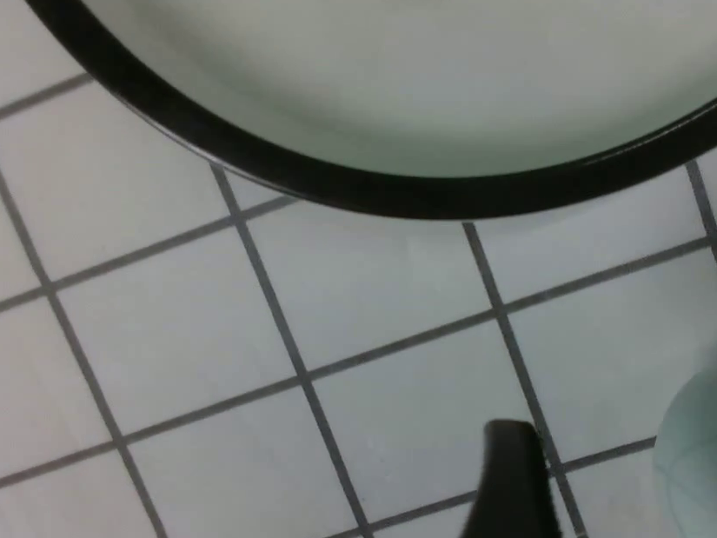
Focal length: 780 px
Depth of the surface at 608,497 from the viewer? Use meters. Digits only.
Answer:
0.173
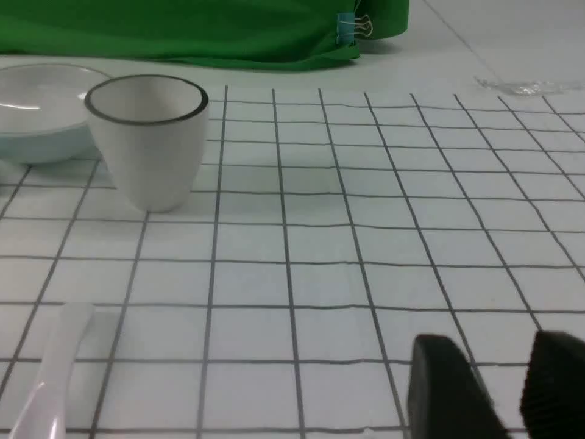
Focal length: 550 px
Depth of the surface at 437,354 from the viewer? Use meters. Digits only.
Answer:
0.100
